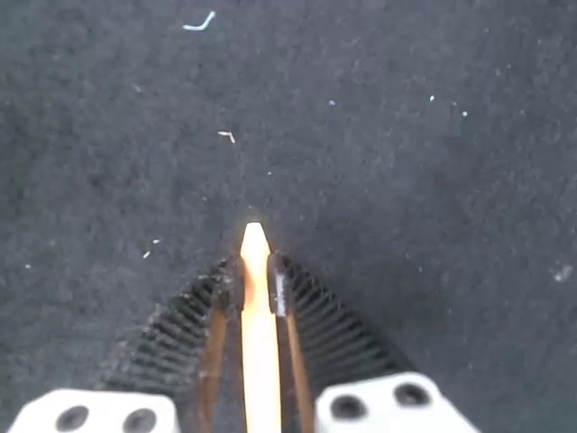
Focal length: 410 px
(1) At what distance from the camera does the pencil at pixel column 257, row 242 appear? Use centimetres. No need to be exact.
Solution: 12 centimetres
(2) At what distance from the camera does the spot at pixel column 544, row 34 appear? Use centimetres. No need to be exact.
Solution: 11 centimetres
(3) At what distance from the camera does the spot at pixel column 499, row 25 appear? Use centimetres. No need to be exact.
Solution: 11 centimetres
